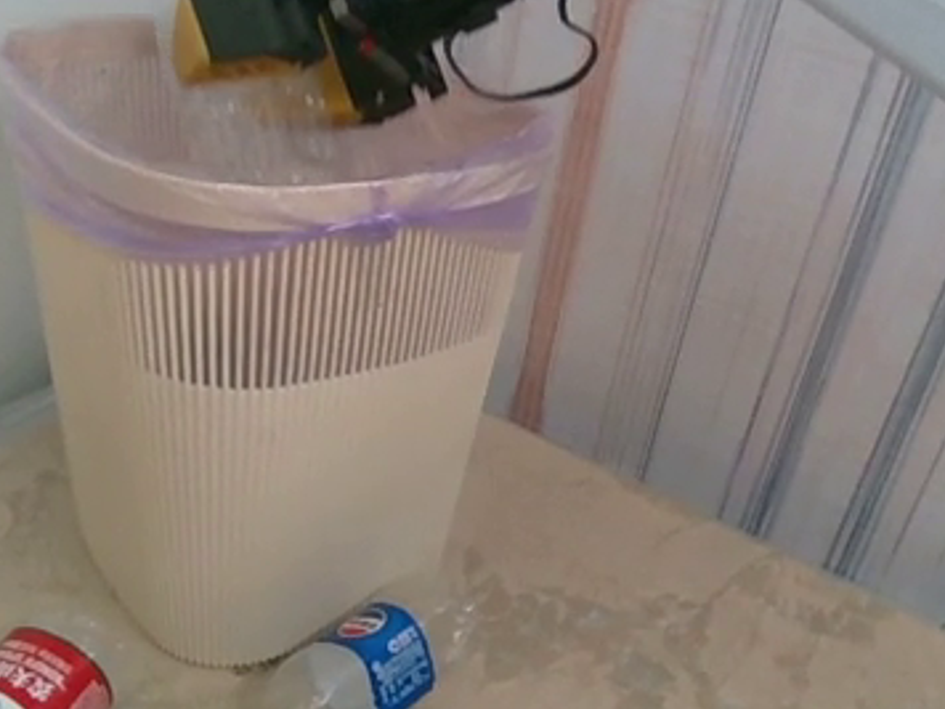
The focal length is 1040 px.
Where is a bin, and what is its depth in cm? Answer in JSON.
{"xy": [277, 317], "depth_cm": 45.3}
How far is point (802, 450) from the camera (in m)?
0.810
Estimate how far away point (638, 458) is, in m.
0.891
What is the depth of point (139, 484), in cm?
51.2
